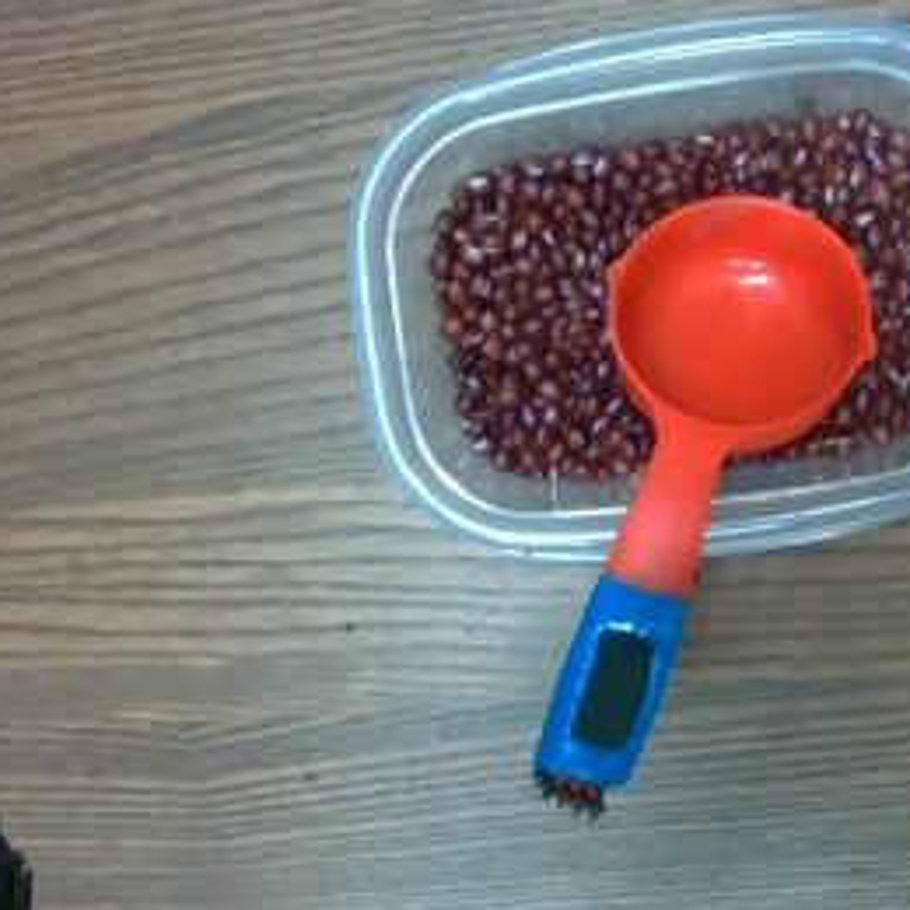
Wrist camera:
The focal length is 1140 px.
**please estimate depth for the bowl at pixel (649, 85)
Use cm.**
Approx. 26.8 cm.

**Along whichever side is longest, how long is the blue handle? Use cm.**
Approx. 4.4 cm.

**Can you estimate how wide the blue handle actually is? Use cm.**
Approx. 2.2 cm.

